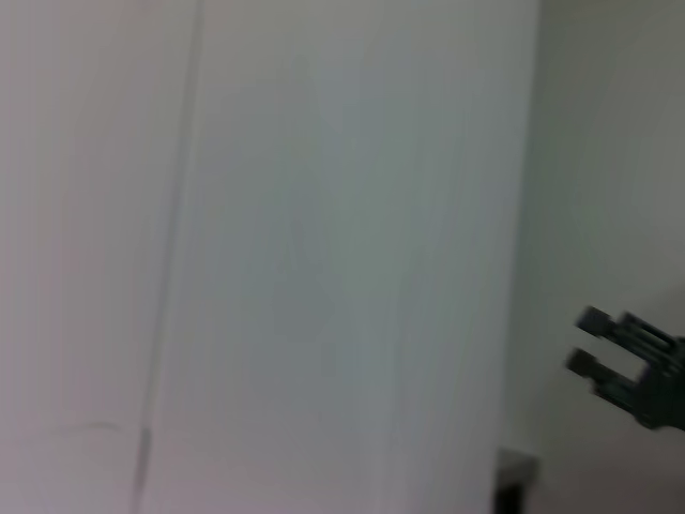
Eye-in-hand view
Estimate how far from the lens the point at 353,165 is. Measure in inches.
The point at 353,165 sits about 24 inches away.
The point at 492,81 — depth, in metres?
Around 0.86 metres.
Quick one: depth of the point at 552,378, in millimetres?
Close to 935 millimetres.
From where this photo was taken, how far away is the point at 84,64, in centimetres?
It's 37 centimetres away.
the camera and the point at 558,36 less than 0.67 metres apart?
No.
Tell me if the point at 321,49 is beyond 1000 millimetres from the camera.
No.
